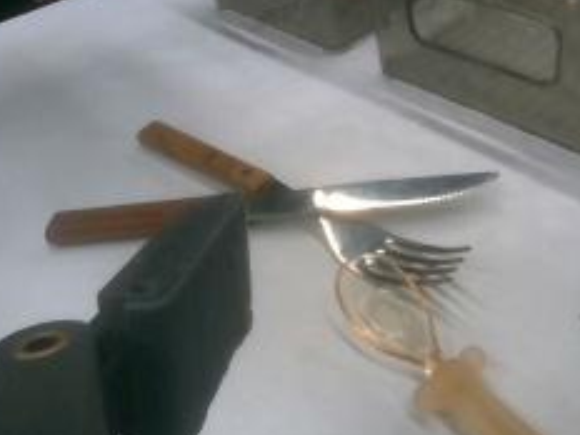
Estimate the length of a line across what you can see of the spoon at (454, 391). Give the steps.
True size ≈ 2.1 cm
Opposite edges: (432, 411), (481, 368)
Size in pixels = sqrt((481 - 432)^2 + (411 - 368)^2) = 65 px
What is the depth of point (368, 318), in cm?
20.1
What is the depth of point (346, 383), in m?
0.184
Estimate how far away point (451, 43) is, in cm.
27.9
